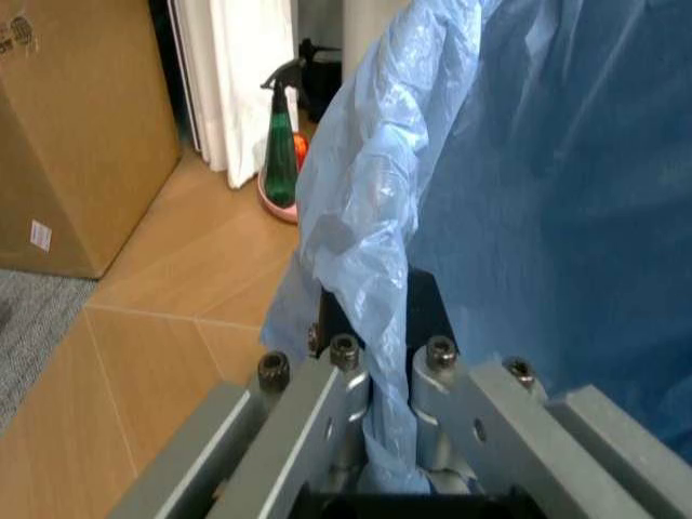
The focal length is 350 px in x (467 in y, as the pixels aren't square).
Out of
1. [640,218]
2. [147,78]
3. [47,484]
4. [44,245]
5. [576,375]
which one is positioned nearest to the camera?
[640,218]

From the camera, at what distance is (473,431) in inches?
2.99

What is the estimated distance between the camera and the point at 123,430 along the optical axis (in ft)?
1.593

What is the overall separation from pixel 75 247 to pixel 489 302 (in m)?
0.660

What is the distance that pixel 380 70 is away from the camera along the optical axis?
11.0 cm

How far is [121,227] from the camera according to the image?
668 mm

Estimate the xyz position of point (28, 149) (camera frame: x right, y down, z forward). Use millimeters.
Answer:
(-445, -119, 487)

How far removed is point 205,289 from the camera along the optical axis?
635mm

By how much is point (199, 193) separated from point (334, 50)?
1.764 feet

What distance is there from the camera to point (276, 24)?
696 mm

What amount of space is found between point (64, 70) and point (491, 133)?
0.619 meters

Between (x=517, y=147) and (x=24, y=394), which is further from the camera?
(x=24, y=394)

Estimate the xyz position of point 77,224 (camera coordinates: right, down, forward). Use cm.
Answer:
(-43.8, -4.6, 56.6)

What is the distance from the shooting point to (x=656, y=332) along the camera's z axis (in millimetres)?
183

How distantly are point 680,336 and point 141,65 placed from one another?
81.7cm

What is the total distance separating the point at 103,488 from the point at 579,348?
0.542 meters

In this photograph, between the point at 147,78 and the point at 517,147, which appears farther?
the point at 147,78

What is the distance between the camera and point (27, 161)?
1.637 ft

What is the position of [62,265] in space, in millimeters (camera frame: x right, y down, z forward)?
(-500, 6, 612)

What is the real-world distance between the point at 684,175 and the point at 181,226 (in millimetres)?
753

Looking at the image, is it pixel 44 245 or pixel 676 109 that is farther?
pixel 44 245

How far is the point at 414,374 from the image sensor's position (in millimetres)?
87

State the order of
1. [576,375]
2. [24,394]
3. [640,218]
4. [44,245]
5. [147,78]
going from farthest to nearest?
[147,78] > [44,245] > [24,394] > [576,375] > [640,218]
